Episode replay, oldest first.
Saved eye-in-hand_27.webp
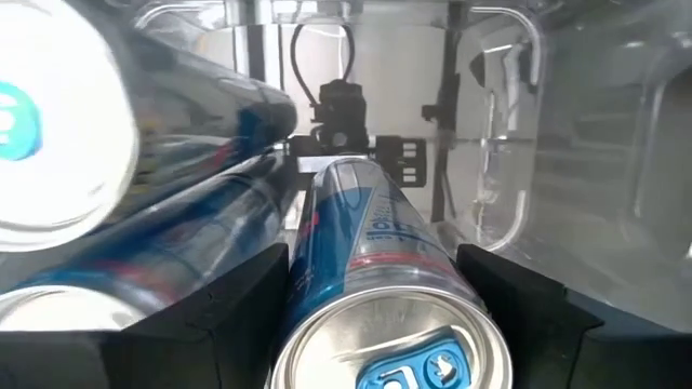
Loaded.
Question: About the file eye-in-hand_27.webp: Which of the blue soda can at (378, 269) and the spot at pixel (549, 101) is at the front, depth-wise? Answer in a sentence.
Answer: Of the blue soda can at (378, 269) and the spot at pixel (549, 101), the shallower in depth is the blue soda can at (378, 269).

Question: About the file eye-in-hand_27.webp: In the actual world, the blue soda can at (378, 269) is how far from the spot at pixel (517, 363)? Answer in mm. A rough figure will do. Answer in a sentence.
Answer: The Euclidean distance from the blue soda can at (378, 269) to the spot at pixel (517, 363) measures 38 millimeters.

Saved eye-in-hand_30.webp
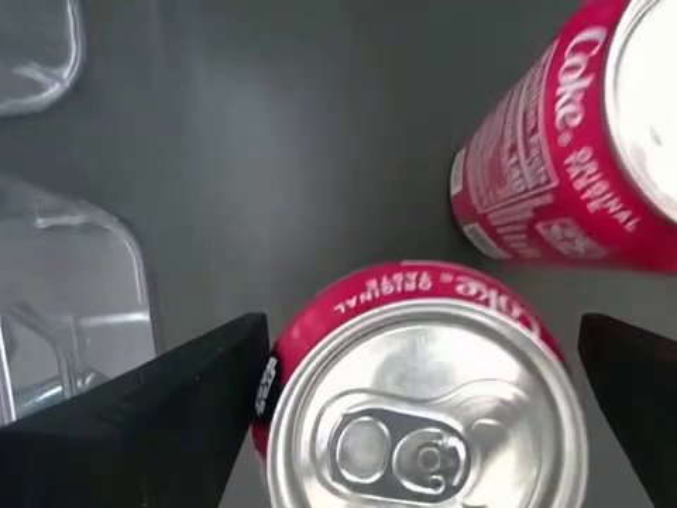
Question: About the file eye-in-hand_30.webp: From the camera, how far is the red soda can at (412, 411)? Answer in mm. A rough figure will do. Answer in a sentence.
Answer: The image puts the red soda can at (412, 411) at a depth of 65 millimeters.

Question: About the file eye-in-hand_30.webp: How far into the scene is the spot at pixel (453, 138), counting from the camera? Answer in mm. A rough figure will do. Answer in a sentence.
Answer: The image puts the spot at pixel (453, 138) at a depth of 186 millimeters.

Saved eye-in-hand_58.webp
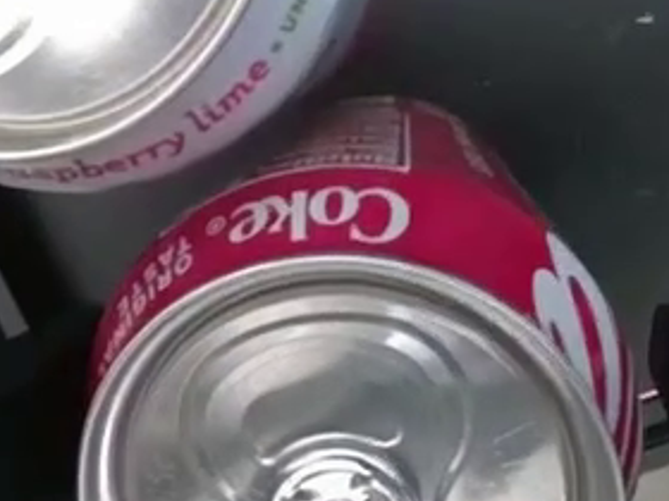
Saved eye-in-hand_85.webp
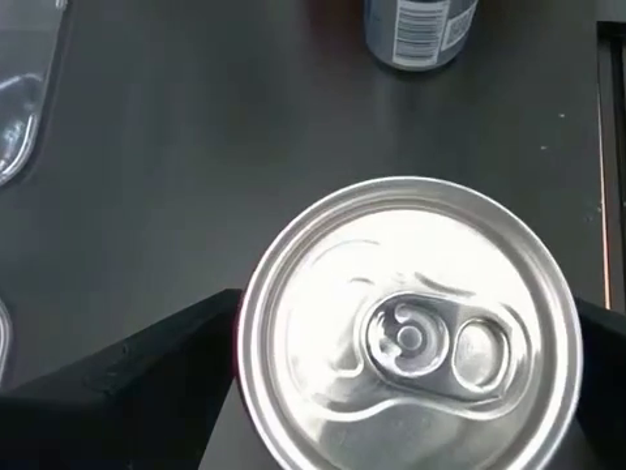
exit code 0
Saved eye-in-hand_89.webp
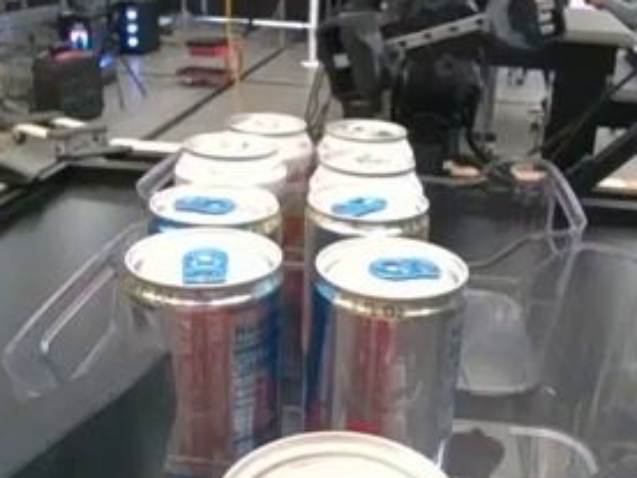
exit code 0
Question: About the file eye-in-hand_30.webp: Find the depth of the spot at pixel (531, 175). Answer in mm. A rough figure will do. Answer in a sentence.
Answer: In camera coordinates, the spot at pixel (531, 175) has a depth of 95 millimeters.

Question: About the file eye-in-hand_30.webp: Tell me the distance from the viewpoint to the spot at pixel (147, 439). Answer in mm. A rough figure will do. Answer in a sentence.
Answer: Looking through the camera, the spot at pixel (147, 439) is about 64 millimeters away.

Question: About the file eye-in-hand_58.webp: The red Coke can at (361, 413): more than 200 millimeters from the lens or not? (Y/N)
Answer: N

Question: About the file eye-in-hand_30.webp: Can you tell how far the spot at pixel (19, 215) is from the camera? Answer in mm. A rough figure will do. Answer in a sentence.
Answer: The spot at pixel (19, 215) is at a depth of 196 millimeters.

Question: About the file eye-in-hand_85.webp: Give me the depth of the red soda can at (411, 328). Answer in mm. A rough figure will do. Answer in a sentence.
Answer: The estimated depth of the red soda can at (411, 328) from the camera is 63 millimeters.

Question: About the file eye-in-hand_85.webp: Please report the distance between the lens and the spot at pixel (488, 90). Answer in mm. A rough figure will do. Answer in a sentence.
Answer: From where the picture was taken, the spot at pixel (488, 90) is about 206 millimeters away.

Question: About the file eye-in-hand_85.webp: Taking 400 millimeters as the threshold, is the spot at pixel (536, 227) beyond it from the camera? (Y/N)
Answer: N

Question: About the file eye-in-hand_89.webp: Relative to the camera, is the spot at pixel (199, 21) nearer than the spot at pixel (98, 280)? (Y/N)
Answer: N

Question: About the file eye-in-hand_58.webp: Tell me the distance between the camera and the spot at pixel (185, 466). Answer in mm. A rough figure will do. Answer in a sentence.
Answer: From the lens, the spot at pixel (185, 466) is about 84 millimeters away.

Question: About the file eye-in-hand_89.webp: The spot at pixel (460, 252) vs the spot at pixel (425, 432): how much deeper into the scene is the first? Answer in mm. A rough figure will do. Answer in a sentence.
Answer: The depth of the spot at pixel (460, 252) minus the depth of the spot at pixel (425, 432) comes out to 342 millimeters.

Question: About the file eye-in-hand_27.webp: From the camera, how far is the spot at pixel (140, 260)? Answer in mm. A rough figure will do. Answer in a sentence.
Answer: From where the picture was taken, the spot at pixel (140, 260) is about 85 millimeters away.

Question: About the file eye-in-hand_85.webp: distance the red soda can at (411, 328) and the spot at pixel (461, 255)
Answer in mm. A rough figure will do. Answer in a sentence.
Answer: The estimated distance from the spot at pixel (461, 255) to the red soda can at (411, 328) is 14 millimeters.

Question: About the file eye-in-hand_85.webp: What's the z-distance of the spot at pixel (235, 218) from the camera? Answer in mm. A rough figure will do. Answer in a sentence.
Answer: Looking through the camera, the spot at pixel (235, 218) is about 203 millimeters away.

